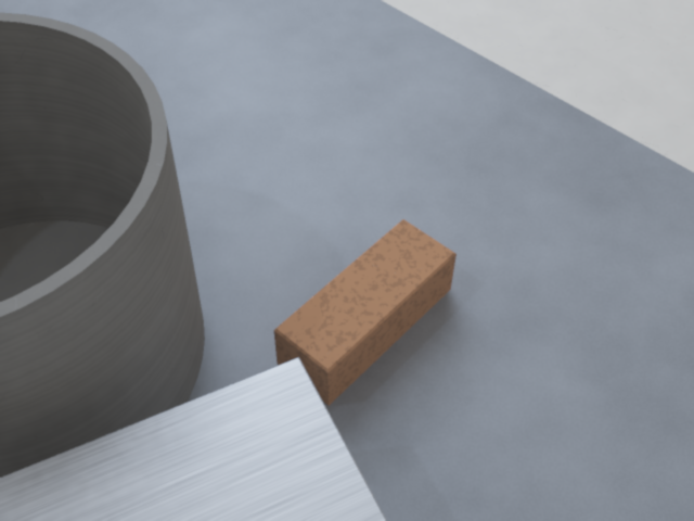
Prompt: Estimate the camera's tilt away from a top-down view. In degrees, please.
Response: 39°

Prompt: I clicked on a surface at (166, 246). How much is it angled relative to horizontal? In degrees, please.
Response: 90°

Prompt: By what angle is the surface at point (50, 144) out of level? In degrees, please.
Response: 89°

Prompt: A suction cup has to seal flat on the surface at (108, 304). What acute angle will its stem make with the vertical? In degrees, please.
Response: 90°

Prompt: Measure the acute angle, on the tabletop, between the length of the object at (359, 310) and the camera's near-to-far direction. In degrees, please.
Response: 42°

